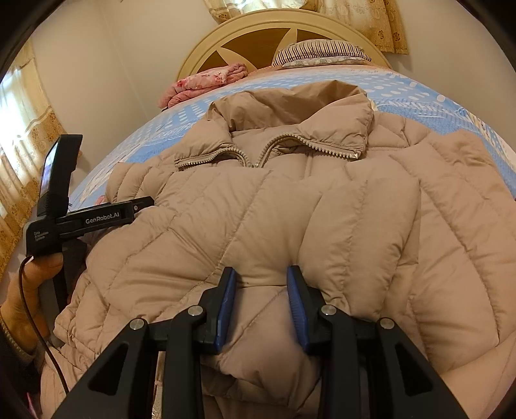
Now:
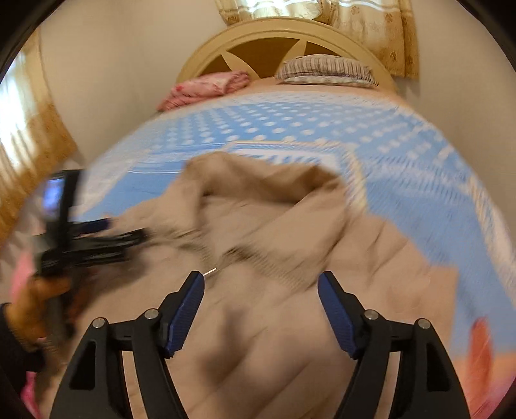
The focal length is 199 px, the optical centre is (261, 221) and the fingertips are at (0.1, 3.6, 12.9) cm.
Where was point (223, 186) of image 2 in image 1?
[246, 119]
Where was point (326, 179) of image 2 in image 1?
[346, 92]
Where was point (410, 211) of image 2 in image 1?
[424, 122]
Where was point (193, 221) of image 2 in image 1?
[226, 136]
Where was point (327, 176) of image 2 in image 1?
[346, 88]
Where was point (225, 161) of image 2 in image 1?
[247, 97]
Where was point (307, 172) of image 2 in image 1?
[329, 86]
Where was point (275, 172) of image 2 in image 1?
[299, 91]
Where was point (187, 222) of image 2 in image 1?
[219, 137]
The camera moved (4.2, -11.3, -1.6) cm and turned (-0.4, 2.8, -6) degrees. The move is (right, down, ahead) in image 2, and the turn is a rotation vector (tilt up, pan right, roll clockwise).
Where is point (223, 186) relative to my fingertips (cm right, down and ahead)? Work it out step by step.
Match in image 1: (246, 119)
Lens distortion: too large to triangulate
Estimated depth ≈ 28.7 cm
Right of the camera ≈ -5.6 cm
Down from the camera ≈ -5.2 cm
From the fingertips = (right, down, depth) - fingertips = (-5.6, -5.2, 28.7) - (0.1, 3.6, 12.9) = (-5.7, -8.8, 15.8) cm
If I closed now, would that point be between the fingertips? no
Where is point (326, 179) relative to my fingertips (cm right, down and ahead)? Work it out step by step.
Match in image 1: (346, 92)
Lens distortion: too large to triangulate
Estimated depth ≈ 22.2 cm
Right of the camera ≈ 7.7 cm
Down from the camera ≈ -5.0 cm
From the fingertips = (right, down, depth) - fingertips = (7.7, -5.0, 22.2) - (0.1, 3.6, 12.9) = (7.6, -8.6, 9.3) cm
If I closed now, would that point be between the fingertips? no
